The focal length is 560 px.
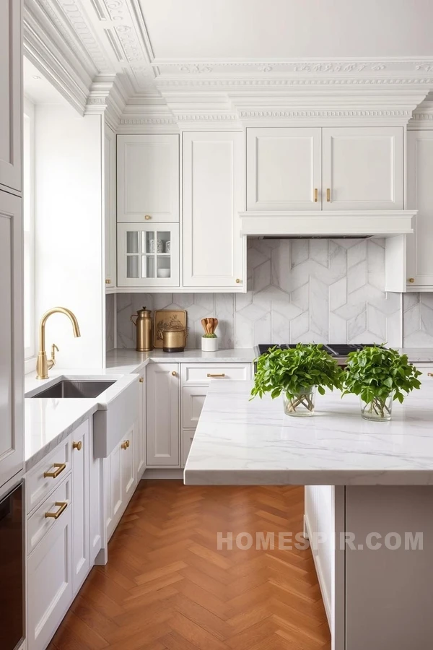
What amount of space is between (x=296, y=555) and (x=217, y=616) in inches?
25.1

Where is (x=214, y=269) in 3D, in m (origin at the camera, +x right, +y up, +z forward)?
(-0.01, 0.39, 3.91)

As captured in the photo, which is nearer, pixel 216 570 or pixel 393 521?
pixel 393 521

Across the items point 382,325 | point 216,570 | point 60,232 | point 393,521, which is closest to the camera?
point 393,521

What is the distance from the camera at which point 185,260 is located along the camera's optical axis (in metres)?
3.91

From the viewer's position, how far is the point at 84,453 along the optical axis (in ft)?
7.77

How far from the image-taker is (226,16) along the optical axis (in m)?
2.88

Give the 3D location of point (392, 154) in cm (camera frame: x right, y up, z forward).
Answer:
(119, 115, 376)

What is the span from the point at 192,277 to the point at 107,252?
0.62m

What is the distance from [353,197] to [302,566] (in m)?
2.35

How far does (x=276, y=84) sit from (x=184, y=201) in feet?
3.18

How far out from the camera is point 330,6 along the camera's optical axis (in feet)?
9.09

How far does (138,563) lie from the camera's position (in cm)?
268

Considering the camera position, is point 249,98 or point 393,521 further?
point 249,98

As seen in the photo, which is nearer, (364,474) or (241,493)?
(364,474)

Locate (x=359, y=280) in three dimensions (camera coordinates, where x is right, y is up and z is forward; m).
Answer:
(1.09, 0.34, 4.23)

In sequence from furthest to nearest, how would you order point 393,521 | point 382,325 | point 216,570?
point 382,325, point 216,570, point 393,521

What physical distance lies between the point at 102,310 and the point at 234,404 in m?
1.67

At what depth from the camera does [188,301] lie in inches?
169

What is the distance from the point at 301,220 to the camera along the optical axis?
370cm

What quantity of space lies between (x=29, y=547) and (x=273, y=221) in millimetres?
2563

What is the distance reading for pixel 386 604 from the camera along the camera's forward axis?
1.60m

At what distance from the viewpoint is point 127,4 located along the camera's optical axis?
2.68 m
